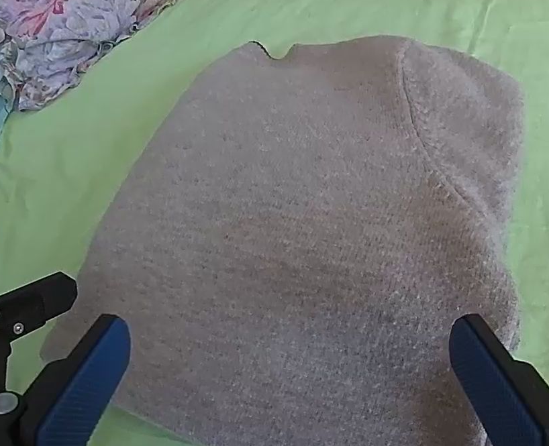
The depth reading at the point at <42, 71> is 530 millimetres.
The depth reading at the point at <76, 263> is 279 millimetres.
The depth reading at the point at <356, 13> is 401 millimetres.
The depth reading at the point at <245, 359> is 164 millimetres.
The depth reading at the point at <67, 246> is 297 millimetres.
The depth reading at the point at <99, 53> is 585 millimetres.
